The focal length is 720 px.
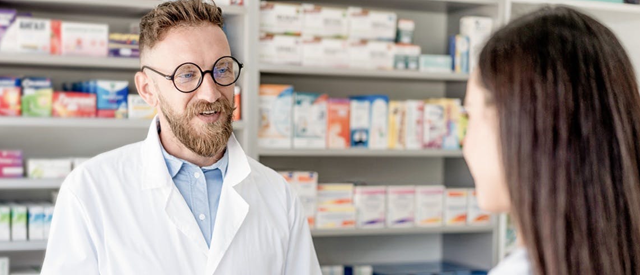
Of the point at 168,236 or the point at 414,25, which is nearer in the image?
the point at 168,236

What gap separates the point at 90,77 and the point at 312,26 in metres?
1.03

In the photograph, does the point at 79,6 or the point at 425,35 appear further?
the point at 425,35

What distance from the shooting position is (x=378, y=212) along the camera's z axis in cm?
341

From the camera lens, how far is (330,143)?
10.9 ft

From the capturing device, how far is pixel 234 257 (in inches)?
72.8

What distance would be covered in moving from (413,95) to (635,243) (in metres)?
3.02

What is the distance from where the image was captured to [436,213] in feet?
11.6

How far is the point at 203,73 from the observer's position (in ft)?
6.22

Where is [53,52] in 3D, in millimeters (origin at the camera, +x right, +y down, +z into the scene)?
(-1066, -341, 2900)

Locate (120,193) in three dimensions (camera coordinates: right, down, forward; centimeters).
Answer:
(-51, 14, 185)

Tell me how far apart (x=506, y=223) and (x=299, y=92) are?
49.5 inches

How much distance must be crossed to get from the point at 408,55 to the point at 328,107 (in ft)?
1.55

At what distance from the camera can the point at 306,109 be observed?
3244 millimetres

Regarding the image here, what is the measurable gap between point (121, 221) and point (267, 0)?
177cm

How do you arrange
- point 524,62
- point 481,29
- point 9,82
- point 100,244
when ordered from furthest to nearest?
1. point 481,29
2. point 9,82
3. point 100,244
4. point 524,62

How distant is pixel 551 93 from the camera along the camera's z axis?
0.82 metres

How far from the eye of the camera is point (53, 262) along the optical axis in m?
1.75

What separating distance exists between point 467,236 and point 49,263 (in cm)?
249

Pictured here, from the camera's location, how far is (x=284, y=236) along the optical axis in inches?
78.4

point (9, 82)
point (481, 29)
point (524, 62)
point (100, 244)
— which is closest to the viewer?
point (524, 62)

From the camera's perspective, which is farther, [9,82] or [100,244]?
[9,82]

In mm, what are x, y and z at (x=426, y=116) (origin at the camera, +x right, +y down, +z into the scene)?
(508, -100, 3463)
